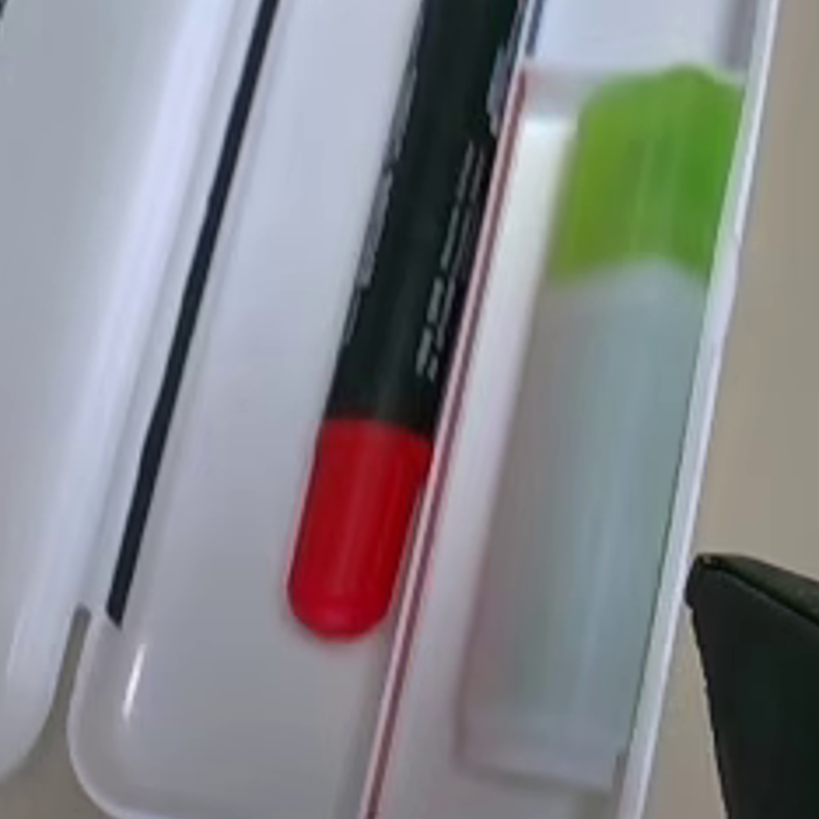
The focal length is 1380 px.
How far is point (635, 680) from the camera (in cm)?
20.5
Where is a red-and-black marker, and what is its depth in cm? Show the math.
Pixel: (407, 302)
Edges: (362, 268), (464, 292)
Apparent span = √((464 - 362)² + (292 - 268)²) = 105 px
True span ≈ 1.7 cm
Distance = focal length · true span / apparent span = 1380 · 1.7 / 105 = 22.3 cm
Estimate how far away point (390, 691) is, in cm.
21.3
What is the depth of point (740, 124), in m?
0.216
